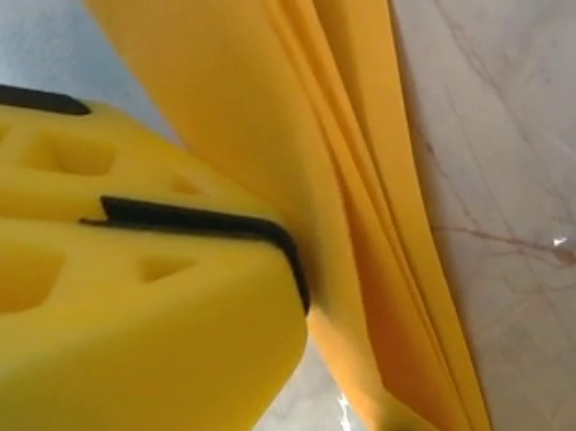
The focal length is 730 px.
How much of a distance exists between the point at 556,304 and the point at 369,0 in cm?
3.3

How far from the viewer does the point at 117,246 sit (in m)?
0.077

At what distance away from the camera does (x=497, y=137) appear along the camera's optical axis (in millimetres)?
63

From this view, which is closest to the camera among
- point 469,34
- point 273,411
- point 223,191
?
point 469,34

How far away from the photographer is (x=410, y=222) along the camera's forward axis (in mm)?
73

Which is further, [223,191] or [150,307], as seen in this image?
[223,191]

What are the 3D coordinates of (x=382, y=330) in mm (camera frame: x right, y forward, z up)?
(11, 81, -13)

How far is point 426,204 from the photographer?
0.073 meters

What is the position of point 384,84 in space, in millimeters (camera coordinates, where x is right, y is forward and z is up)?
(9, 70, 13)

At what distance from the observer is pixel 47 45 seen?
0.134m

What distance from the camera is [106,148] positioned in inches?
3.80

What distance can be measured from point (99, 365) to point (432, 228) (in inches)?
1.34

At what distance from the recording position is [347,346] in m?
0.087

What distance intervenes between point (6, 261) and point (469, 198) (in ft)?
0.148

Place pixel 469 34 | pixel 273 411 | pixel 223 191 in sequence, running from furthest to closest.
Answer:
pixel 273 411 → pixel 223 191 → pixel 469 34

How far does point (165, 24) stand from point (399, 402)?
5.1 cm

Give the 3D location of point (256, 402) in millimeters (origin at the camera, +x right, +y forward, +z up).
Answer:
(-3, 81, -20)

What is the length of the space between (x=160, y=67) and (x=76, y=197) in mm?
19

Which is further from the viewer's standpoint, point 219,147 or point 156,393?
point 219,147

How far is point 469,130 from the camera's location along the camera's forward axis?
0.065 metres

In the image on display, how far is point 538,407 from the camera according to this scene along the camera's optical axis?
0.234 ft

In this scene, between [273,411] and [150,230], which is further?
[273,411]
